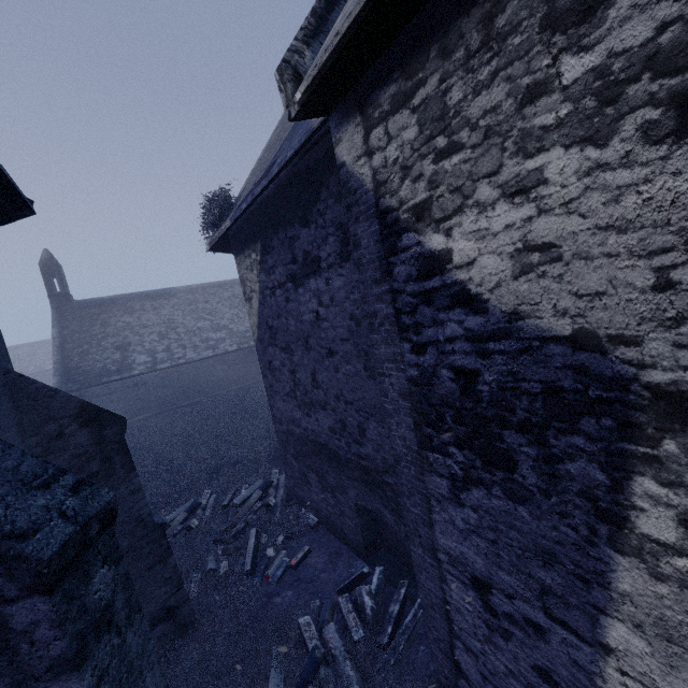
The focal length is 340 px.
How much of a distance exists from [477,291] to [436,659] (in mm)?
4312

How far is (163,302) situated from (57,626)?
31.1 metres

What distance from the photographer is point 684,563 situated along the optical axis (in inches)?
69.0

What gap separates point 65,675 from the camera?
2.01 m

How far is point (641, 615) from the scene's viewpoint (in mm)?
1985

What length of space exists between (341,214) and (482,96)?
2.67m

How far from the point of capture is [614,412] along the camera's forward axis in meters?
1.85

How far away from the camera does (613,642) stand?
7.09ft

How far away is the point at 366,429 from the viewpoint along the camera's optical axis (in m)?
5.46

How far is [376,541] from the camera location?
679cm

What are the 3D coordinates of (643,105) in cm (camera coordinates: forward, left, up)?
(148, -129, 103)

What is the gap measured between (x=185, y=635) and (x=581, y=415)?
22.6 feet

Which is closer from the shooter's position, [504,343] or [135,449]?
[504,343]

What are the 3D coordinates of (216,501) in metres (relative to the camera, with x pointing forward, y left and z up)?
(9.43, 3.49, -4.32)

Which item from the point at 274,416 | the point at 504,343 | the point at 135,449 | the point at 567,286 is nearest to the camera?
the point at 567,286

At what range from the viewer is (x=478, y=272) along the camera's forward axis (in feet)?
7.66

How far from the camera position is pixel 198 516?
9.06m

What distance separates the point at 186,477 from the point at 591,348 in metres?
12.9

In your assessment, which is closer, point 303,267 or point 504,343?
point 504,343

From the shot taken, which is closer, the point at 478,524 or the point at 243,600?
the point at 478,524

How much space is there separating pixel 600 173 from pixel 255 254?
672cm

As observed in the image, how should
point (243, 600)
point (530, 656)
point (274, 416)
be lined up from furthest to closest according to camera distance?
point (274, 416), point (243, 600), point (530, 656)

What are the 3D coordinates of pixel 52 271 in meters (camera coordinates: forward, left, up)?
(25.94, 22.01, 5.47)
